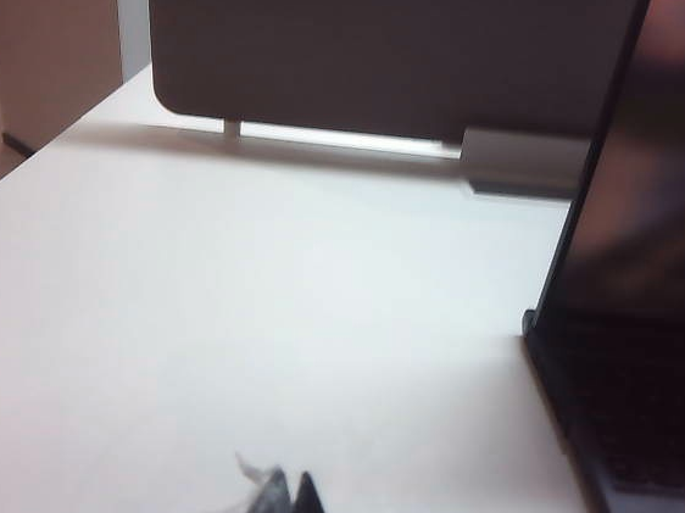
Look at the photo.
Question: Is the distance from the camera to point (x=673, y=28) smaller than the distance from the camera to point (x=605, y=266)? Yes or no?
Answer: yes

Question: Who's farther from the camera here, point (x=583, y=133) or point (x=278, y=219)?
Answer: point (x=583, y=133)

Question: What is the true 3D distance from point (x=216, y=11) to point (x=605, y=266) in cm? Digits only.
Answer: 56.9

Question: how far away is point (x=244, y=293) from the camera in this shot
Give it in cm. Digits only.
Answer: 43.7

Question: the depth at point (x=216, y=11) in cm? Digits only.
Answer: 71.0

Question: For this image, determine the depth of point (x=612, y=176). Give it in cm. Digits only.
Answer: 35.1

Question: How far off is point (x=278, y=219) from point (x=612, y=176) in cm? Digits only.
Answer: 31.6

